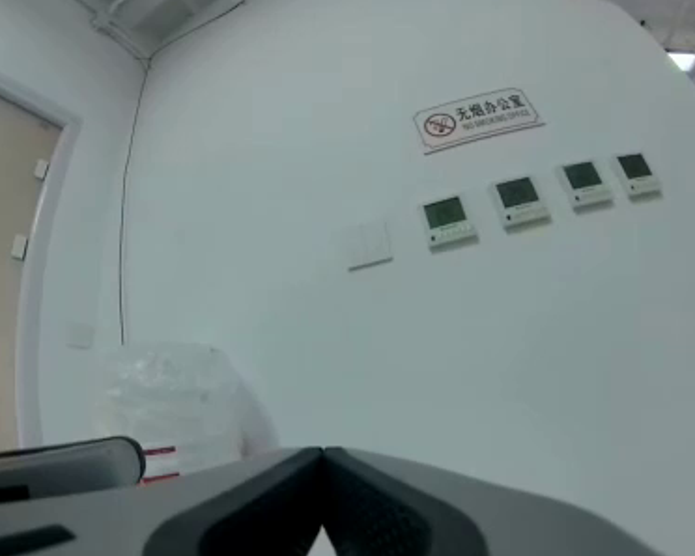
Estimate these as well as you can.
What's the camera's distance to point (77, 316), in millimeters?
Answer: I'd estimate 701 mm.
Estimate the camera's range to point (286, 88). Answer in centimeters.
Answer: I'd say 72.6 cm.
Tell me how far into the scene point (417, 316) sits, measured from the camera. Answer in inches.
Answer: It's 18.5 in away.
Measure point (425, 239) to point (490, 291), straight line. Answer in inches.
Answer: Around 5.6 in.
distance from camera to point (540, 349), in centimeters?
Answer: Roughly 39.5 cm.
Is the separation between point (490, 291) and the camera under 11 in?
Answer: Nope
